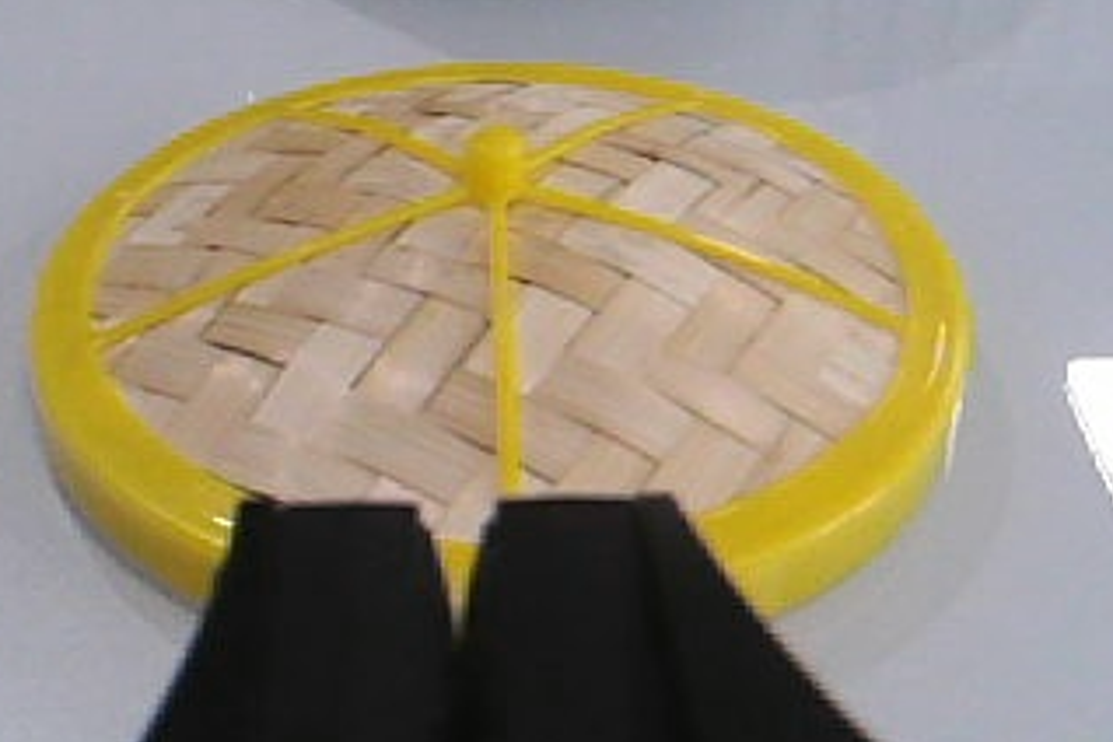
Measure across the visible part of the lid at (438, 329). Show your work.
Physical size ≈ 21.3 cm
Endpoints: (36, 320), (967, 343)
Size in pixels = sqrt((967 - 36)^2 + (343 - 320)^2) = 931 px
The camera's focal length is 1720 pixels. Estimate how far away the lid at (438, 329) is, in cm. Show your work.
Distance from the camera = focal length * physical size / size in pixels = 1720 * 21.3 / 931 = 39.4 cm
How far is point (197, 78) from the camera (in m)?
0.547
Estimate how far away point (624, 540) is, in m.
0.109
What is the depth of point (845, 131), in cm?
51.6
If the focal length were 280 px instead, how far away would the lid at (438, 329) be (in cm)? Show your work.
Distance from the camera = focal length * physical size / size in pixels = 280 * 21.3 / 931 = 6.4 cm
